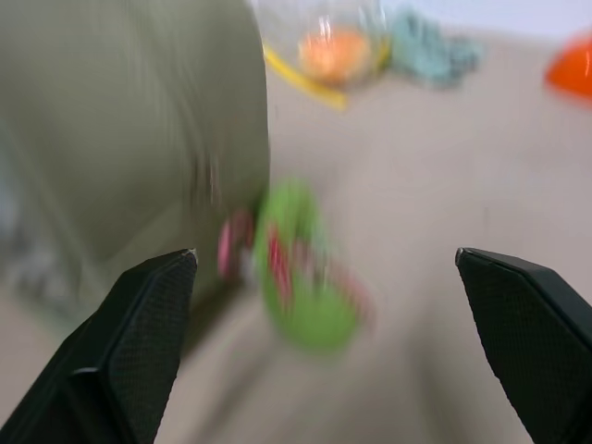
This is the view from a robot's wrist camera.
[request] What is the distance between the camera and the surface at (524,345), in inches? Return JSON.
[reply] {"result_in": 2.9}
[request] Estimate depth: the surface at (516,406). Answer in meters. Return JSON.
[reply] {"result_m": 0.075}
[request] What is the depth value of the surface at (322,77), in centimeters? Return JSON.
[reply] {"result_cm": 37.3}
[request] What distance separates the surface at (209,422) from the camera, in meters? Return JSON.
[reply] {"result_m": 0.139}
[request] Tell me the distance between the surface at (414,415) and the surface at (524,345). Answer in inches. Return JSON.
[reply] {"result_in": 3.0}
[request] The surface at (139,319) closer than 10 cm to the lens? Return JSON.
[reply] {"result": true}
